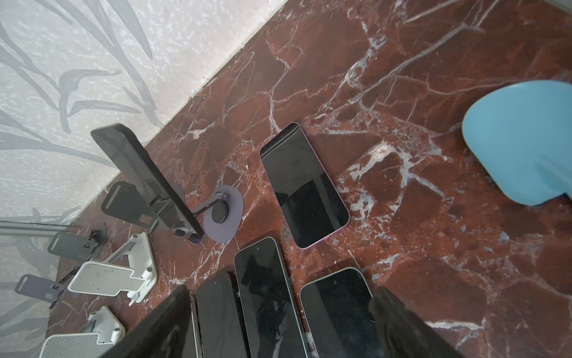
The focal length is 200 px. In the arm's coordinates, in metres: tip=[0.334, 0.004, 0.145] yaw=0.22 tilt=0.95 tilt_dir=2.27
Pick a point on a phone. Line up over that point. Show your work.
Phone: pixel (145, 177)
Spot straight below the gripper: (350, 276)
Offset right in the picture ≈ -0.167 m
Offset up in the picture ≈ 0.088 m
Picture right, in the arm's axes = (cos(yaw), sin(yaw)) = (cos(0.22), sin(0.22)) = (0.976, 0.218)
Picture up, in the arm's axes = (-sin(yaw), cos(yaw)) = (-0.218, 0.976)
Move = offset right * picture right + offset up * picture up = -0.167 * (0.976, 0.218) + 0.088 * (-0.218, 0.976) = (-0.182, 0.049) m
Goal = tip + move = (0.334, 0.004) + (-0.182, 0.049) = (0.152, 0.053) m
Length of the move = sqrt((-0.182)^2 + 0.049^2) = 0.188 m
Lined up already (within 0.02 m)? 0.188 >= 0.02, so no
